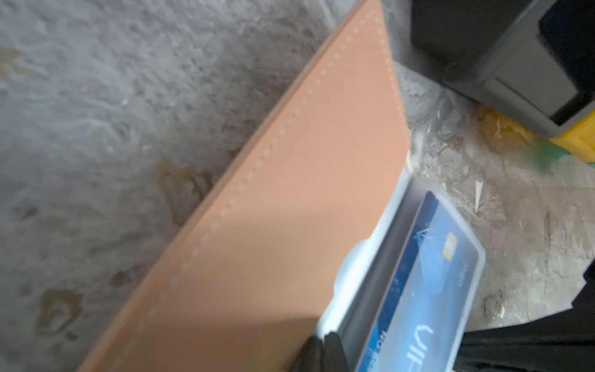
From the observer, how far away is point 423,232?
11.1 cm

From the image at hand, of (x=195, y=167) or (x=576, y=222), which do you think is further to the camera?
(x=576, y=222)

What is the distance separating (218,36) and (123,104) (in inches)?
1.17

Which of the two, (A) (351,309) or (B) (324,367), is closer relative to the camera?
(B) (324,367)

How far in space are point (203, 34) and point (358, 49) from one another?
1.63 inches

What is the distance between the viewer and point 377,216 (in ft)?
0.339

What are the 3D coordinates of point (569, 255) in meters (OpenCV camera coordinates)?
(0.320, 0.076, 0.304)

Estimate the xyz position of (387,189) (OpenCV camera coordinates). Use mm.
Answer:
(35, 2, 105)

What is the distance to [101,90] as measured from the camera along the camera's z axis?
0.218 feet

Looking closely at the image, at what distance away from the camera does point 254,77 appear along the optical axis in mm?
86

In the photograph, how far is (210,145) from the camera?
79mm

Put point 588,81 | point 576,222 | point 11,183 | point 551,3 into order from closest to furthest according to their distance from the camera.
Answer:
1. point 11,183
2. point 551,3
3. point 588,81
4. point 576,222

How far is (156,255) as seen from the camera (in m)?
0.073

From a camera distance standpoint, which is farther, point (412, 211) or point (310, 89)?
point (412, 211)

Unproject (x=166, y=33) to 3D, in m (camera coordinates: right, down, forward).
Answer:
(-0.032, -0.035, 0.073)

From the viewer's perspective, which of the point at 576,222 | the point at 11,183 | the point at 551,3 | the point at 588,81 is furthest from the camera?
the point at 576,222

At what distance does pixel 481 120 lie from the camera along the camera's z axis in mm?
168

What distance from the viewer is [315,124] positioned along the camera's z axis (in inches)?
2.91

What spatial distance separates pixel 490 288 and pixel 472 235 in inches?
3.28

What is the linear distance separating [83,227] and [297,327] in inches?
2.29

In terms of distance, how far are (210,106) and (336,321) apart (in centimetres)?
7.5

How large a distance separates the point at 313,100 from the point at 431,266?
0.083 metres

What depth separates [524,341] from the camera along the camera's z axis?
0.399ft
